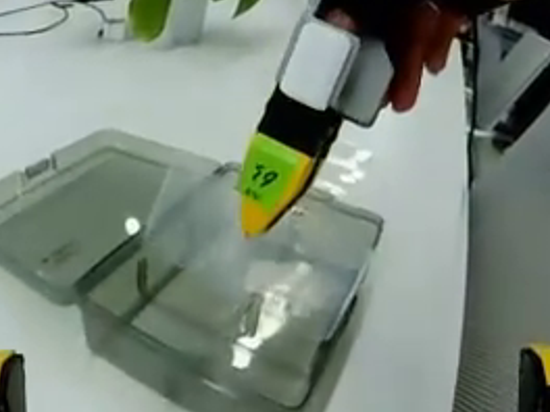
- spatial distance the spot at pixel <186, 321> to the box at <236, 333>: 2.9 centimeters
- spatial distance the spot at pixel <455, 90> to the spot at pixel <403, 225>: 58.5 centimeters
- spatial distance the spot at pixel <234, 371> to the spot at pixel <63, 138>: 27.9 centimeters
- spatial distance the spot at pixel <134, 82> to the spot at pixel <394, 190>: 34.3 centimeters
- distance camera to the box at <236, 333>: 23.9 centimeters
